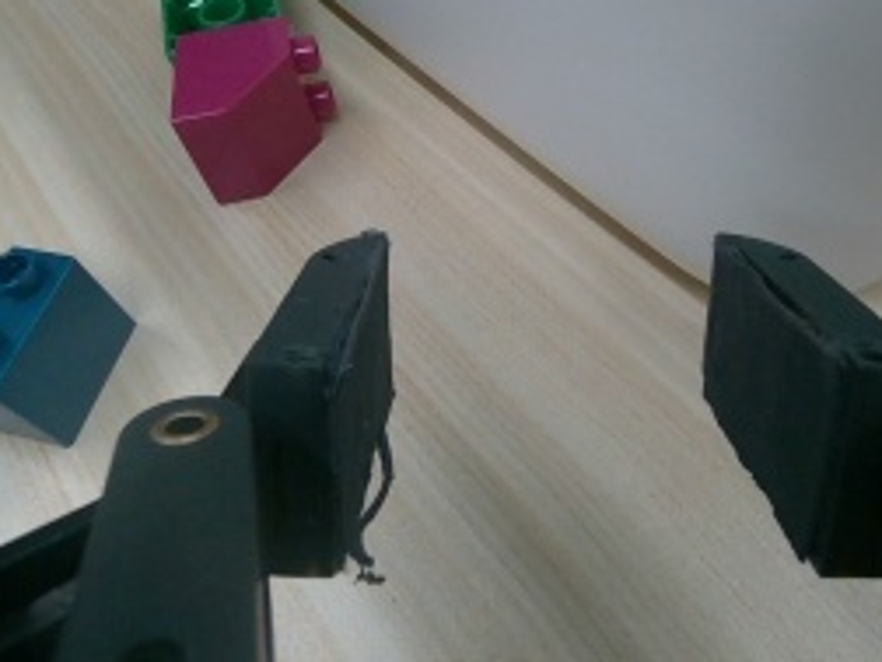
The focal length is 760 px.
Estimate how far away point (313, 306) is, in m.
0.084
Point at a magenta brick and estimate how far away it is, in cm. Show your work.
Position in the image: (253, 110)
Opposite edges: (236, 24), (269, 189)
Span in the image = sqrt((269 - 236)**2 + (189 - 24)**2) = 168 px
Physical span ~ 4.2 cm
Depth = focal length * physical span / span in the image = 760 * 4.2 / 168 = 19.0 cm
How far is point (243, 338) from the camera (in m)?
0.176
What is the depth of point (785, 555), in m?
0.141
